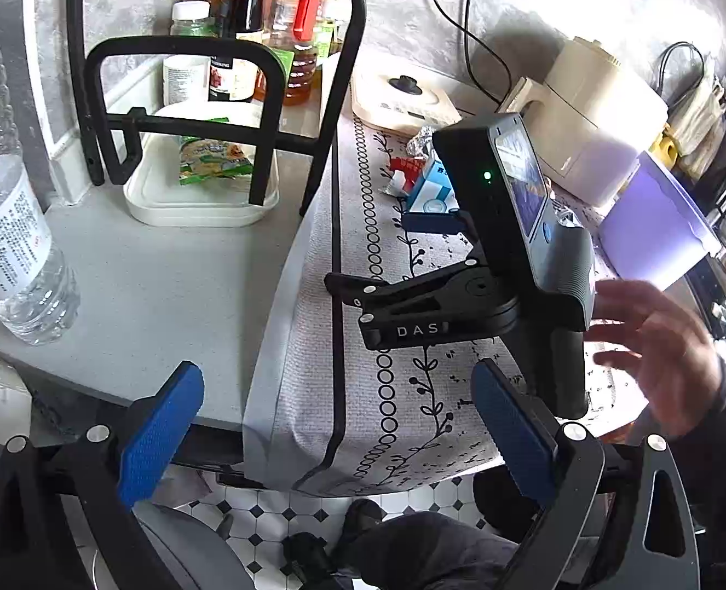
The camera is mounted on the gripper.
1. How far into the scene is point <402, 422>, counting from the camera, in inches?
roughly 7.8 inches
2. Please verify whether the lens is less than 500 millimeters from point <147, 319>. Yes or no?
yes
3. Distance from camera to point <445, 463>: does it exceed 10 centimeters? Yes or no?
yes
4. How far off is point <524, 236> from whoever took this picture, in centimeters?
roughly 14.2 centimeters
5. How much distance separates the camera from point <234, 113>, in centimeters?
roughly 30.0 centimeters
